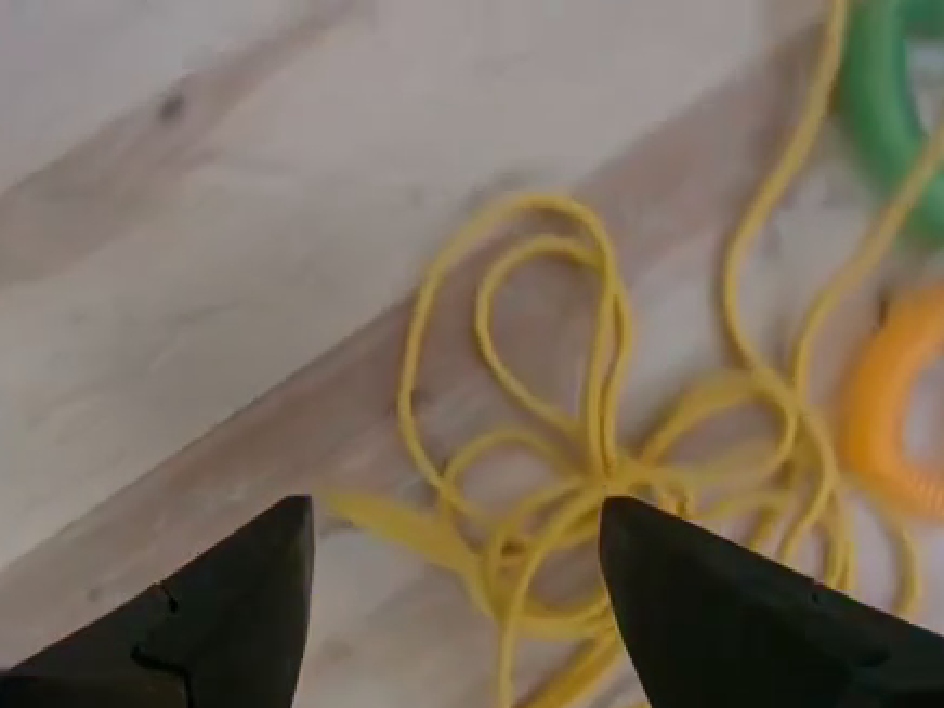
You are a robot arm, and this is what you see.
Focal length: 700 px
Operator: Need to align with the green coil at (940, 120): what's my horizontal and vertical correction? Roughly is fine. Don't use digits.
Robot: ten centimetres right / six centimetres up
